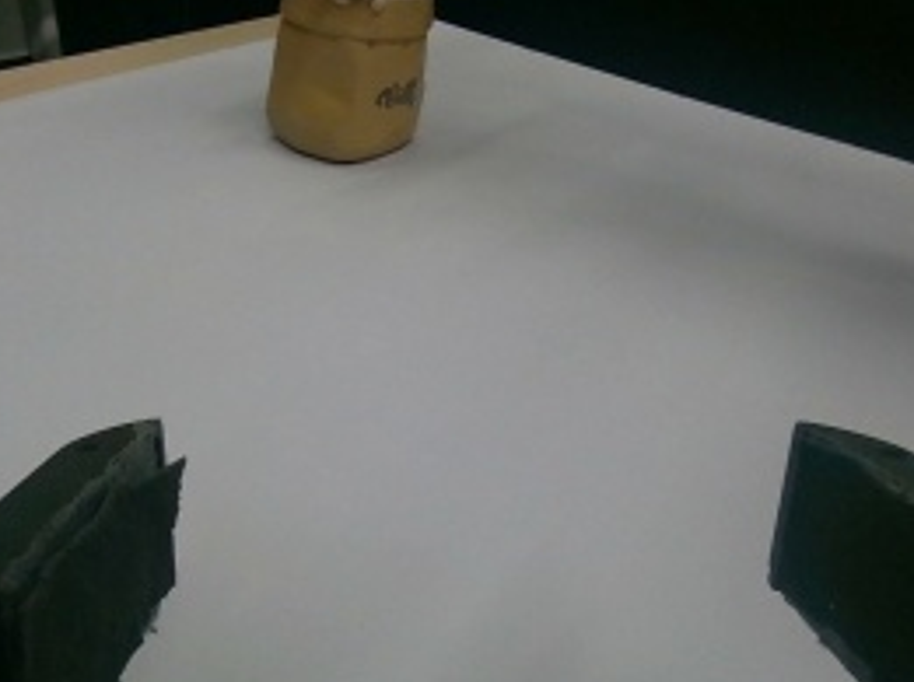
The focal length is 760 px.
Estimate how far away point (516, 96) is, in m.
0.498
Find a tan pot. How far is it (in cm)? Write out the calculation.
Pixel: (351, 47)
Opposite edges: (273, 62), (422, 82)
Size in pixels = sqrt((422 - 273)^2 + (82 - 62)^2) = 150 px
Actual size ≈ 7.5 cm
Depth = focal length * actual size / size in pixels = 760 * 7.5 / 150 = 38.0 cm
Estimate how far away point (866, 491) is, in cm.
8.0
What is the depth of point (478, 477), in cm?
23.3
